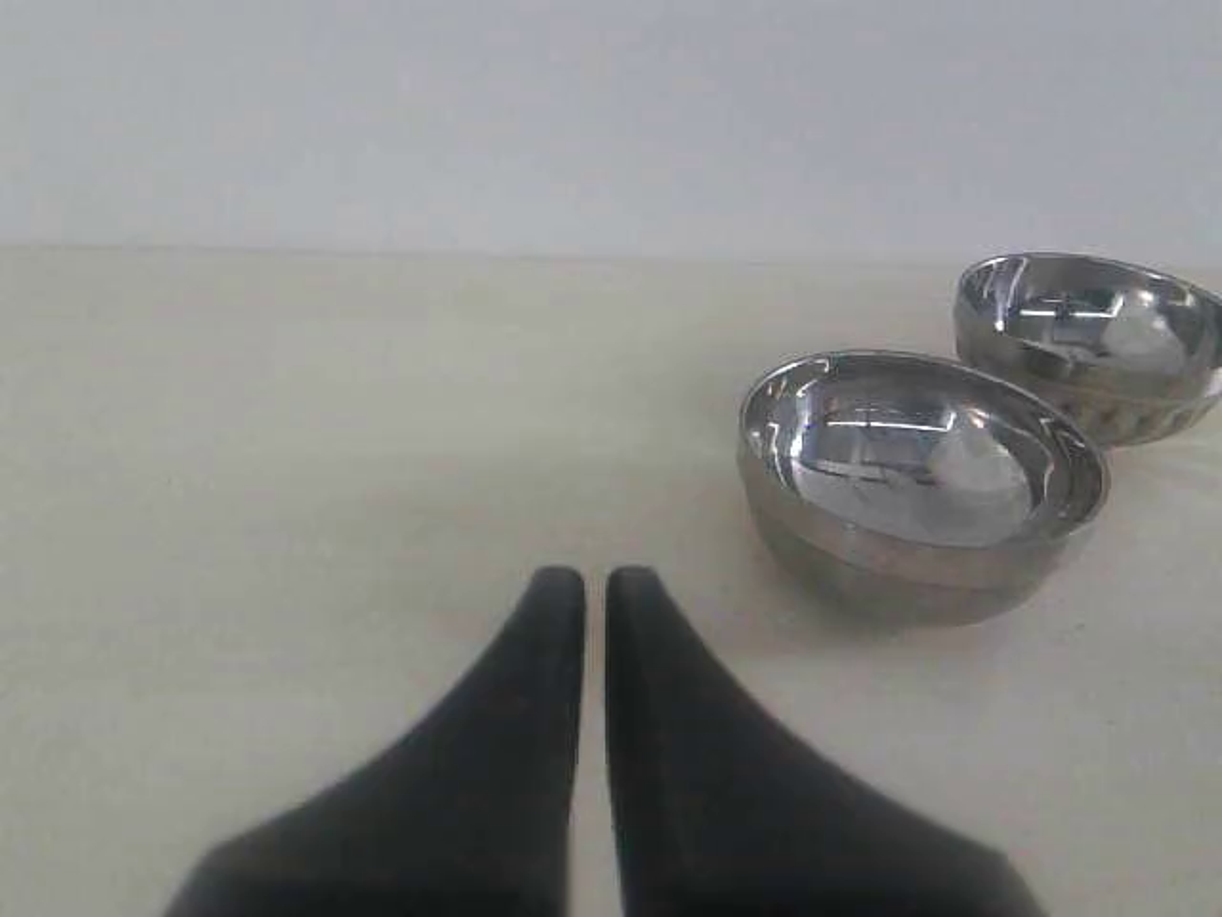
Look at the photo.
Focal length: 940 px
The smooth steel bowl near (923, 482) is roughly 13.3 cm across.
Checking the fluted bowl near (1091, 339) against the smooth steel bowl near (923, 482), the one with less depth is the smooth steel bowl.
